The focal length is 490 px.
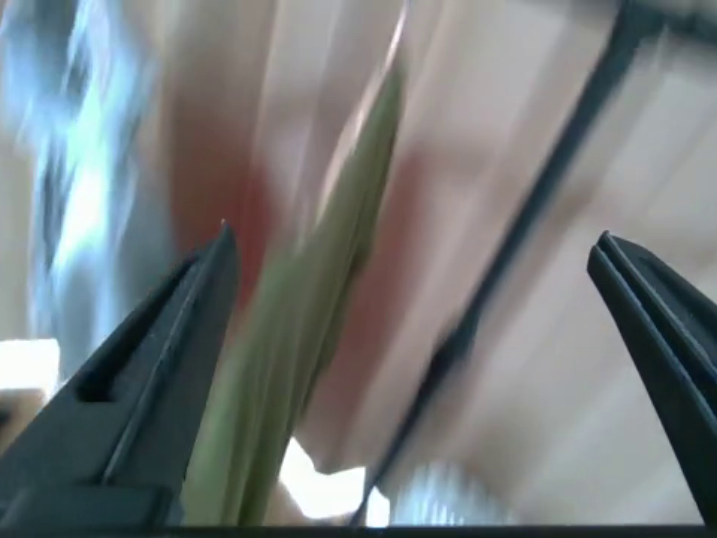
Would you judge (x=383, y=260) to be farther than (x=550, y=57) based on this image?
Yes

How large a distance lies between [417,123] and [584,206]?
27.6cm

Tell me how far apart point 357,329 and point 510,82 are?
1.650 ft

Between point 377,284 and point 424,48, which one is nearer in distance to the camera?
point 424,48

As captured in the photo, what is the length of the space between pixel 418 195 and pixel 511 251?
175 mm

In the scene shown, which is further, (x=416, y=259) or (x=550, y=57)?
(x=416, y=259)

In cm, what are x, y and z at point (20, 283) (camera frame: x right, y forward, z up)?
(-64.6, 95.5, -2.7)

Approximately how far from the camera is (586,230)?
0.701 m

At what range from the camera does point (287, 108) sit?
2.216 feet

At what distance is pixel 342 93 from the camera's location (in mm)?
648

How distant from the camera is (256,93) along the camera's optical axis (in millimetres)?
669

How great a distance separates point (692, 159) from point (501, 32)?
0.317 metres

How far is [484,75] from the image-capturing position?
23.68 inches

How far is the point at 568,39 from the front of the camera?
558mm

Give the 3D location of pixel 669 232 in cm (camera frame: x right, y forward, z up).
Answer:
(46.2, 69.7, 5.5)

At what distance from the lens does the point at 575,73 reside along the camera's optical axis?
583mm

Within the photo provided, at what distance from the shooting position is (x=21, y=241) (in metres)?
0.872

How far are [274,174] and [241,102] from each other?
0.112 m

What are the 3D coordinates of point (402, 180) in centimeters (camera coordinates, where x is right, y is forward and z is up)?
(6.5, 70.8, 13.0)

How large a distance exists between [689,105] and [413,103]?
34.8 cm

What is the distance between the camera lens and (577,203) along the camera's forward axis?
694mm
